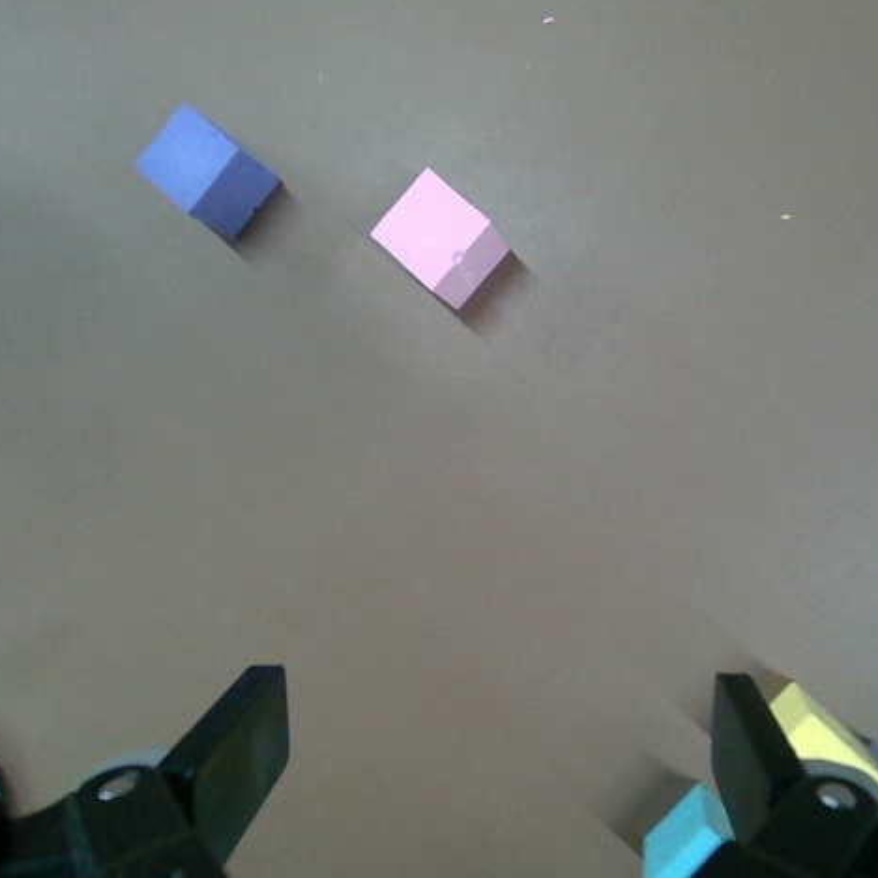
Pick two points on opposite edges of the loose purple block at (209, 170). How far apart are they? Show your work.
Physical size ≈ 6.0 cm
Edge pixels: (180, 206), (234, 141)
Size in the image = √((234 − 180)² + (206 − 141)²) = 85 px
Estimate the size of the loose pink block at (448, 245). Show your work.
Physical size ≈ 8.1 cm
Edge pixels: (397, 200), (485, 278)
Size in the image = √((485 − 397)² + (278 − 200)²) = 118 px
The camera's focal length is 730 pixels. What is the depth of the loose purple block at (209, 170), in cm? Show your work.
Depth = focal length × physical size / size in the image = 730 × 6.0 / 85 = 51.5 cm
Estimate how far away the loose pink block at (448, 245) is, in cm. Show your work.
Depth = focal length × physical size / size in the image = 730 × 8.1 / 118 = 50.1 cm
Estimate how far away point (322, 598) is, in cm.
55.2
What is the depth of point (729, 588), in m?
0.503
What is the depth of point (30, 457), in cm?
59.7
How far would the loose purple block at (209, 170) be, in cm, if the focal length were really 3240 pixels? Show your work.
Depth = focal length × physical size / size in the image = 3240 × 6.0 / 85 = 228.7 cm
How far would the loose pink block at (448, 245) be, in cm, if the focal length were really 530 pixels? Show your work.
Depth = focal length × physical size / size in the image = 530 × 8.1 / 118 = 36.4 cm
